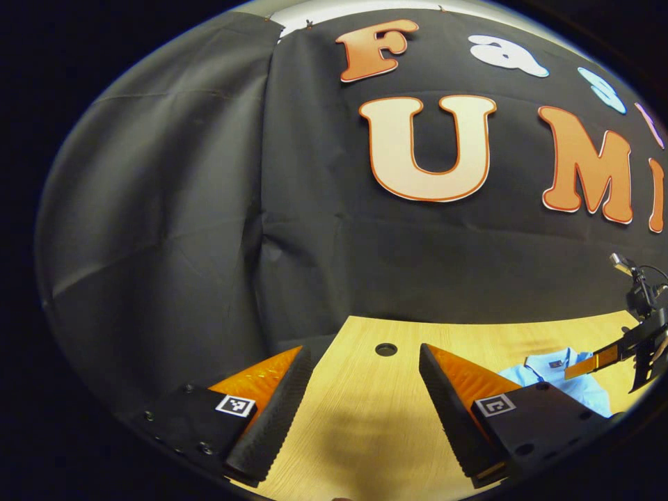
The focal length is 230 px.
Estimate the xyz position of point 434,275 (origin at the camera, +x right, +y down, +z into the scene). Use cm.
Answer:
(26.6, 7.5, 54.5)

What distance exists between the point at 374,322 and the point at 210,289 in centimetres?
47.6

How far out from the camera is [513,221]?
0.393 meters

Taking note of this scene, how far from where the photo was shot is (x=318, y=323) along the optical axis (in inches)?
26.23

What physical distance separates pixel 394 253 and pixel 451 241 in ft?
0.518

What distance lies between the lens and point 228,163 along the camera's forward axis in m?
0.461

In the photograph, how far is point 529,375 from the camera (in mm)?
266

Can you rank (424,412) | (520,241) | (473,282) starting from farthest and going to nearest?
(473,282), (520,241), (424,412)

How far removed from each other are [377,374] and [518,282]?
44.8cm

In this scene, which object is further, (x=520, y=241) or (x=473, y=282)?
(x=473, y=282)

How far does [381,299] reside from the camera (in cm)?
64.4

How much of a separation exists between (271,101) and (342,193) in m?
0.399

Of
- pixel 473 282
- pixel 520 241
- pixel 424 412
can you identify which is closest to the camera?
pixel 424 412

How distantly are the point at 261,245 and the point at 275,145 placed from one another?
12.31 inches

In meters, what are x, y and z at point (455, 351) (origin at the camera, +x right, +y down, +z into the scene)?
(0.297, 0.291, 0.446)

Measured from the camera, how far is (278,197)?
571 mm

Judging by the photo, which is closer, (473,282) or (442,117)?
(442,117)

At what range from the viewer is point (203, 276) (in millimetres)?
448

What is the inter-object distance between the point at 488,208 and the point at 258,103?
0.694 m

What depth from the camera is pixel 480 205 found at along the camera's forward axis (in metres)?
0.426

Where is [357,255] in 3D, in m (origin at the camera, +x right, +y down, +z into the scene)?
(0.067, 0.015, 0.637)

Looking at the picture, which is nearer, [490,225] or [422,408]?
[422,408]

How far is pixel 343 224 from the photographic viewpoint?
0.633 m
